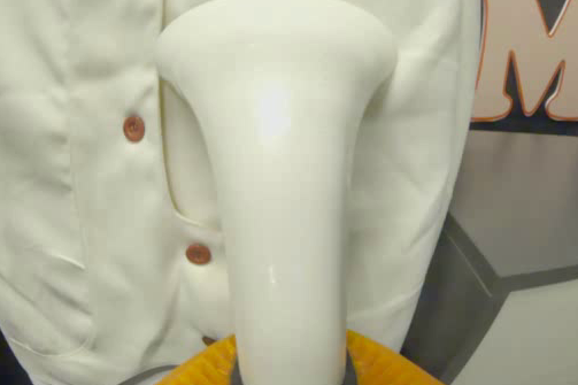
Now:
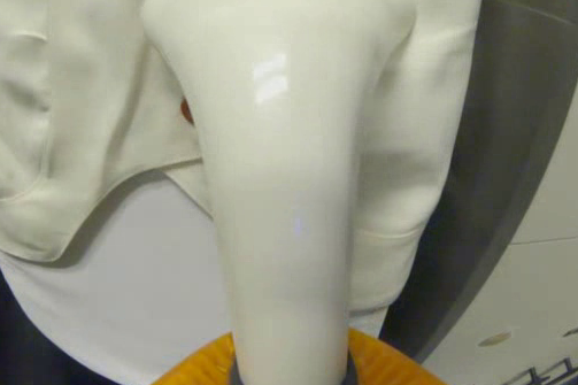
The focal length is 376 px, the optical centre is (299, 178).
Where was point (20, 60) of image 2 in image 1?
[63, 272]
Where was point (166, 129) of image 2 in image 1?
[195, 343]
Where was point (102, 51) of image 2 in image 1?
[141, 289]
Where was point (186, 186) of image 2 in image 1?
hidden
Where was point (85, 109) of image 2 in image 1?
[128, 322]
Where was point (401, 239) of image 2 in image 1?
out of view
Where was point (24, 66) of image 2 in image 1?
[68, 278]
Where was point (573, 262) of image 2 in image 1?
out of view
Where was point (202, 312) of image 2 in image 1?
out of view
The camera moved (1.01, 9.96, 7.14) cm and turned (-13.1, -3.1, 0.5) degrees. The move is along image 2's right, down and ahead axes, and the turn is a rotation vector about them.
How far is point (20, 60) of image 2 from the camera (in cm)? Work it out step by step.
Same point in image 1: (63, 272)
Lens distortion: too large to triangulate
Depth ≈ 15.8 cm
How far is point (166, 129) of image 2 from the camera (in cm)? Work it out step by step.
Same point in image 1: (195, 343)
Lens distortion: too large to triangulate
Depth ≈ 17.4 cm
